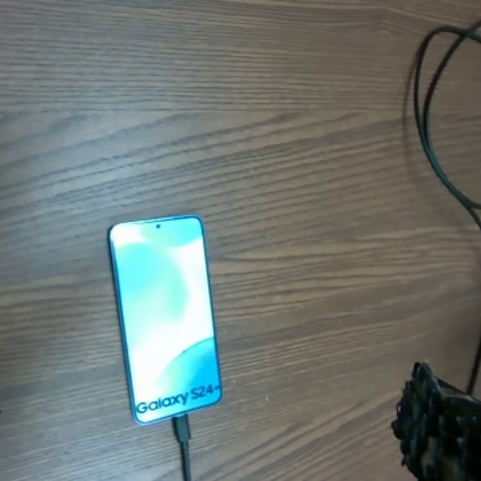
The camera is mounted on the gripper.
forward reach from fingertips to the phone at pixel (x=158, y=249) = 230 mm
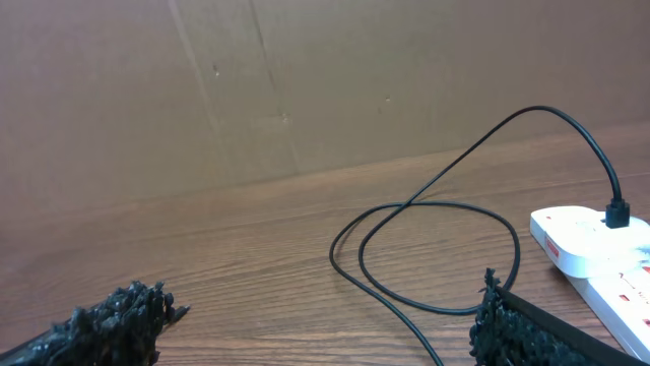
forward reach from fingertips to the black plug at pixel (x=616, y=212) = 152 mm
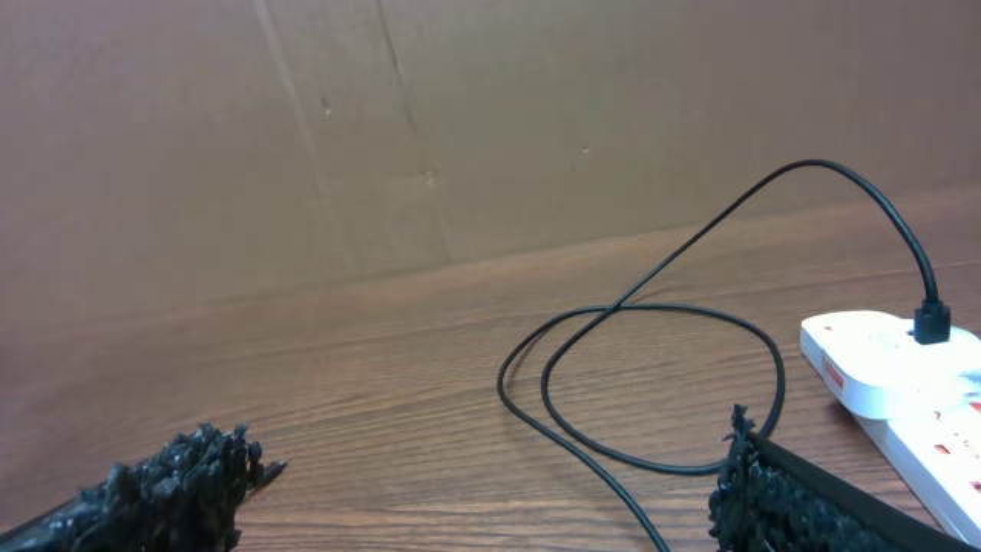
forward reach from fingertips to the black plug at pixel (x=931, y=321) = 152 mm
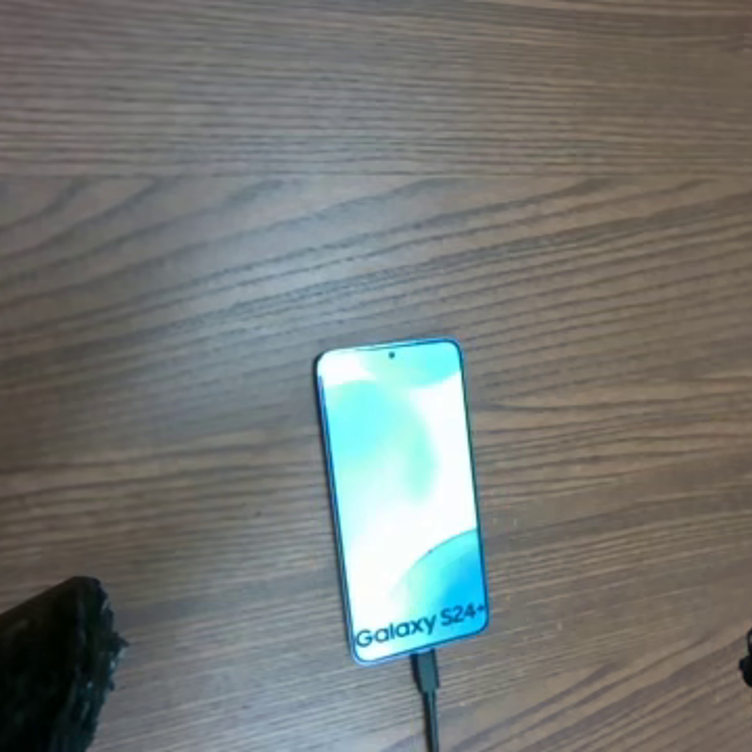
forward reach from fingertips to the phone at pixel (x=389, y=385) = 230 mm
